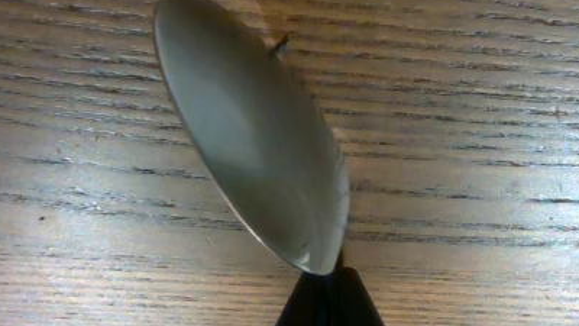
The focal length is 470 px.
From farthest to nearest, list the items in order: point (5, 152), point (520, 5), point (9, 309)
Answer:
point (9, 309), point (5, 152), point (520, 5)

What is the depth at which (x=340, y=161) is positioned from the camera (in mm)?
82

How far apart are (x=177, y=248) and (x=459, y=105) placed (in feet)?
0.200

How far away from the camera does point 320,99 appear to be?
7.6 cm

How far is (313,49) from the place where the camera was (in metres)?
0.071

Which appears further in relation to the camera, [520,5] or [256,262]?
[256,262]

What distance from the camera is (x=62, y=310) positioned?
111mm

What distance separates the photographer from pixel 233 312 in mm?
108

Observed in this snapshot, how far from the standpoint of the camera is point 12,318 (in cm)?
11.3

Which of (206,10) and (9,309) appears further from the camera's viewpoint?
(9,309)

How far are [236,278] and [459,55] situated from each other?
0.063 m

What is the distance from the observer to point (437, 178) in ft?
0.272

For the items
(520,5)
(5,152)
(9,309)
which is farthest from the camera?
(9,309)

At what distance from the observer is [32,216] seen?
95mm

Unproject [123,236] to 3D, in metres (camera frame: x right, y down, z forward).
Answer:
(-0.032, 0.014, 0.096)

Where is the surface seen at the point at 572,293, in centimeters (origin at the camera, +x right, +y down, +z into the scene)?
(6.1, 2.8, 9.8)

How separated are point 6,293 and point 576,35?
0.398 ft

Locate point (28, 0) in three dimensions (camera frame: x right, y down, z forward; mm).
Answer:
(-38, -24, 70)

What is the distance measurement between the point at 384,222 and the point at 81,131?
56 millimetres

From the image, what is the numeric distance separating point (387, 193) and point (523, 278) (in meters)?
0.038

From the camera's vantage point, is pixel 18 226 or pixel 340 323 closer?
pixel 340 323

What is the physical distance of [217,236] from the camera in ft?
0.311

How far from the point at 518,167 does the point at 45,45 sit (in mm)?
80
